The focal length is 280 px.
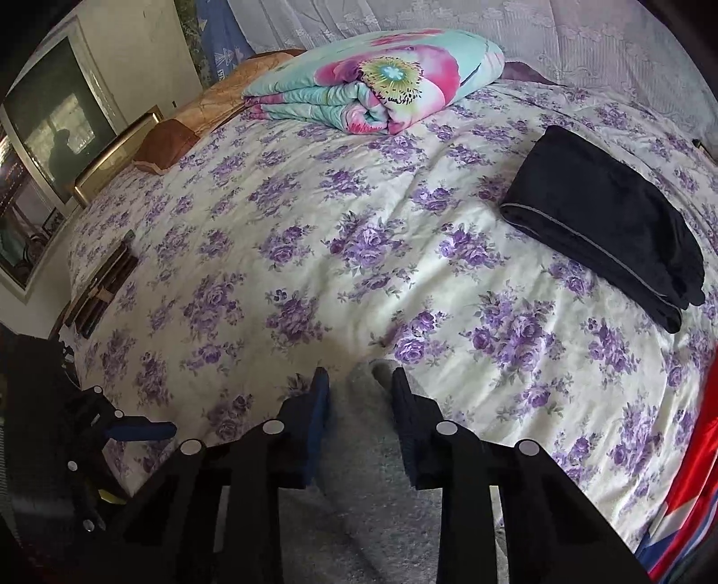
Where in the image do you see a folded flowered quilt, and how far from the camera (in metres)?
[382,86], 0.270 metres

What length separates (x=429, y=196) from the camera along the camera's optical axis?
10.52 inches

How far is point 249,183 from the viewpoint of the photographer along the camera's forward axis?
0.336m

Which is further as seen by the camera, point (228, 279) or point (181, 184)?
point (181, 184)

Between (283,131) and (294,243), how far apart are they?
11.27 inches

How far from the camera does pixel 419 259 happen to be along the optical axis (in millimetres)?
230

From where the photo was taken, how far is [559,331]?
0.572 feet

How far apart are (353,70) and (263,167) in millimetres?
191

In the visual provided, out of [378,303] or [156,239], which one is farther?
[156,239]

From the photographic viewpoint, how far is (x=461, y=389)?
0.569 feet

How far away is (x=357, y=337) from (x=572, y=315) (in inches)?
7.05

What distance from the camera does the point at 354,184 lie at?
0.924 ft

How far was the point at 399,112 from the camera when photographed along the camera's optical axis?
292 millimetres

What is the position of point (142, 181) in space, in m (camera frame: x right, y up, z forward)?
(-0.538, 0.306, 0.474)

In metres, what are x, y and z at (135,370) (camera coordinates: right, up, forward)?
(-0.235, -0.068, 0.212)

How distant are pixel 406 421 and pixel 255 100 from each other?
65.9 centimetres

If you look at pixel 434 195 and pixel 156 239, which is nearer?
pixel 434 195

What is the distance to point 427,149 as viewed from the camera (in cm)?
30.8
